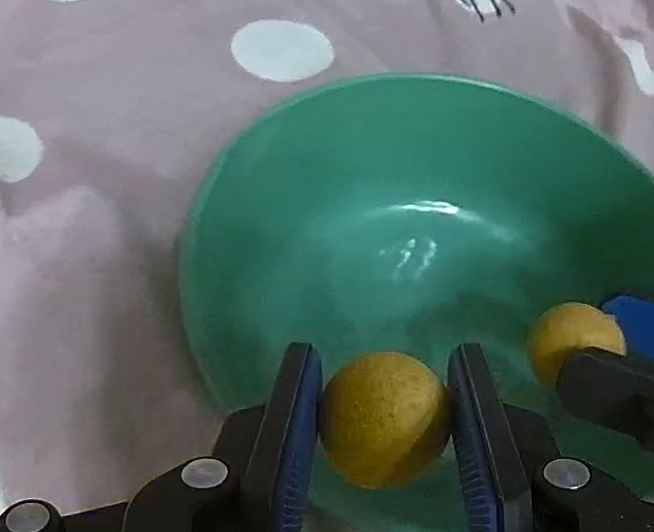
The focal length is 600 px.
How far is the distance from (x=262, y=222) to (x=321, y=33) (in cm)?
20.2

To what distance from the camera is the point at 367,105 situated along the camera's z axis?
0.847ft

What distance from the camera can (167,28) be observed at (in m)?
0.38

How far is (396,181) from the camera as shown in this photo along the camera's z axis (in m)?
0.29

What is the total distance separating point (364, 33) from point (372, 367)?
1.129 feet

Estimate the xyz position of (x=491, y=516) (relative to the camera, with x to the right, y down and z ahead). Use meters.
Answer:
(0.022, 0.035, 0.076)

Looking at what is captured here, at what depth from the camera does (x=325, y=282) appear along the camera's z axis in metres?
0.28

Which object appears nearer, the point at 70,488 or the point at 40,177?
the point at 70,488

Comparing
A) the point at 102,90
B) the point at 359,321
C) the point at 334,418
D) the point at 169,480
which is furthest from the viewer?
the point at 102,90

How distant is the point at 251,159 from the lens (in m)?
0.23

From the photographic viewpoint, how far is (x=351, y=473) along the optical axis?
0.11 m

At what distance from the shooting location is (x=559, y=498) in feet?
0.24

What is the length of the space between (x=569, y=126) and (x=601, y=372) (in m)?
0.17

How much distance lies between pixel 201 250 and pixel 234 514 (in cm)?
12.7

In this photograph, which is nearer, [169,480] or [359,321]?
[169,480]

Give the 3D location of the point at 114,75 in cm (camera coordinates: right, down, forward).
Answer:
(-13.6, -11.6, 34.6)

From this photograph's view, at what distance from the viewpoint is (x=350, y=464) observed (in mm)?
110

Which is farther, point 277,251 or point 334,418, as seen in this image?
point 277,251

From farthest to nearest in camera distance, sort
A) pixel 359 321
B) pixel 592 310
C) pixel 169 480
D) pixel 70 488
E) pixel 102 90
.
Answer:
pixel 102 90 > pixel 359 321 > pixel 70 488 > pixel 592 310 > pixel 169 480

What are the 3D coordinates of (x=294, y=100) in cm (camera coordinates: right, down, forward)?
(-1.4, -6.7, 23.7)

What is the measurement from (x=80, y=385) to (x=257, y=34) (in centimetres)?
26.6

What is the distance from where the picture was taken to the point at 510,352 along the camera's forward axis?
0.27 metres

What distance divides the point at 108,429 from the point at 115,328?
0.04 metres
